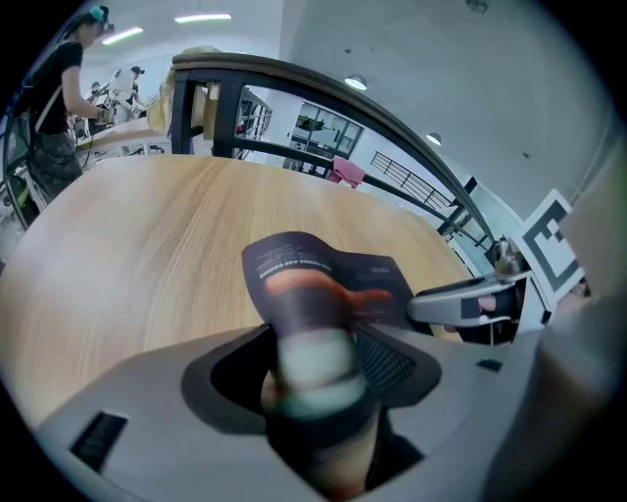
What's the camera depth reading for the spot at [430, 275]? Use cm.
Approximately 24.6 cm
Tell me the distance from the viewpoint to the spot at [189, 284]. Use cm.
Approximately 9.9 cm
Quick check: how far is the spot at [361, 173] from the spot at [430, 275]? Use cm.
Approximately 41.9 cm
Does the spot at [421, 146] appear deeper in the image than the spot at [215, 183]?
Yes
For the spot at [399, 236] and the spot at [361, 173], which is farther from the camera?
The spot at [361, 173]
